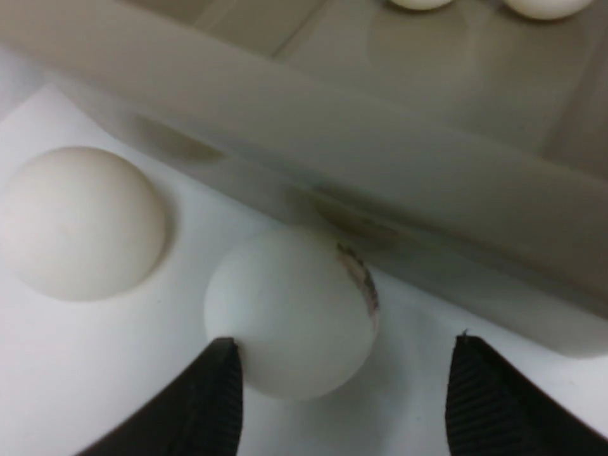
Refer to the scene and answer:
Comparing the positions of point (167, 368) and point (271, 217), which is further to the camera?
point (271, 217)

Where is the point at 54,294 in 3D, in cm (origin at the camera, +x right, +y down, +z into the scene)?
(-6.7, 1.8, 15.7)

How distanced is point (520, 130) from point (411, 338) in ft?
0.28

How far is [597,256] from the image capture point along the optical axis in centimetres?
7.2

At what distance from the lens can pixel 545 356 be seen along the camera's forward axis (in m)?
0.15

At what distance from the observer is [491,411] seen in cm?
9.0

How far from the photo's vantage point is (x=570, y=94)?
0.20 meters

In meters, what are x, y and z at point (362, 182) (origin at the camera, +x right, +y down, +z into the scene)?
(0.008, -0.007, 0.081)

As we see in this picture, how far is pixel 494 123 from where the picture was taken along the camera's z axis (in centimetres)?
19.5

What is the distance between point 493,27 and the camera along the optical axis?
8.74 inches

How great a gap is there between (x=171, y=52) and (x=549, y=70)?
15.7cm

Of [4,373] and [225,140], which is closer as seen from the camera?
[225,140]

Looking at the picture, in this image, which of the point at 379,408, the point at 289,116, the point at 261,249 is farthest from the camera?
the point at 379,408

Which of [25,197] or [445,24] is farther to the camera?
[445,24]

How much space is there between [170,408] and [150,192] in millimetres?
85

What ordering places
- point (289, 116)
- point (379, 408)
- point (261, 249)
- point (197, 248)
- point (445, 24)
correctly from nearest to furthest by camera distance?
1. point (289, 116)
2. point (261, 249)
3. point (379, 408)
4. point (197, 248)
5. point (445, 24)

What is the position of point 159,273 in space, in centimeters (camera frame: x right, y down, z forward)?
(-4.4, 1.4, 17.8)

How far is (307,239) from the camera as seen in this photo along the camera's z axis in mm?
126

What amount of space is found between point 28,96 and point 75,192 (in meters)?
0.10

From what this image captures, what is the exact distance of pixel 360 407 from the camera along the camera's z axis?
5.85 inches

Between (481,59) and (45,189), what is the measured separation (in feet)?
0.51

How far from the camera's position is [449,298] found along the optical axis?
0.16 m

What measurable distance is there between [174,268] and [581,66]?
6.27 inches
